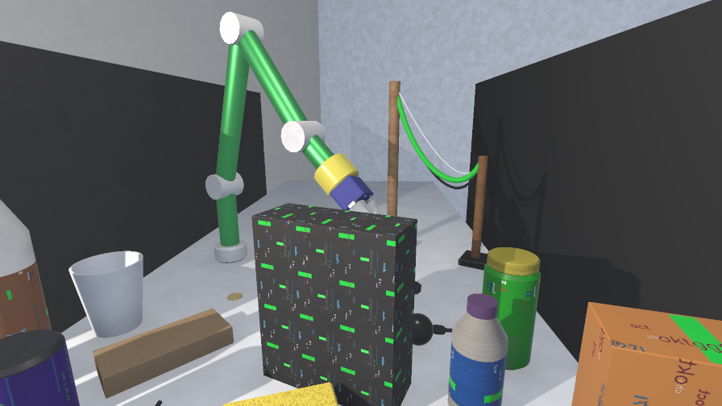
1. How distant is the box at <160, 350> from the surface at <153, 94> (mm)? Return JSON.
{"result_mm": 719}
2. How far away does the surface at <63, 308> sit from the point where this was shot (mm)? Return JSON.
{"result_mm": 662}
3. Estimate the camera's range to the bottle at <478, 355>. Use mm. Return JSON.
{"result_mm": 351}
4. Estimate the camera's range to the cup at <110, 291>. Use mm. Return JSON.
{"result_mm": 497}
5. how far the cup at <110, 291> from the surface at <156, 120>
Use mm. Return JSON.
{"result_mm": 581}
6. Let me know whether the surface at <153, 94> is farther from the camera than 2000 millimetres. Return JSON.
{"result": false}
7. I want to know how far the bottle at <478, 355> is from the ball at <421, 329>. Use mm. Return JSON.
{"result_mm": 134}
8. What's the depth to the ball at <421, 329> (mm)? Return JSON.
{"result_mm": 480}
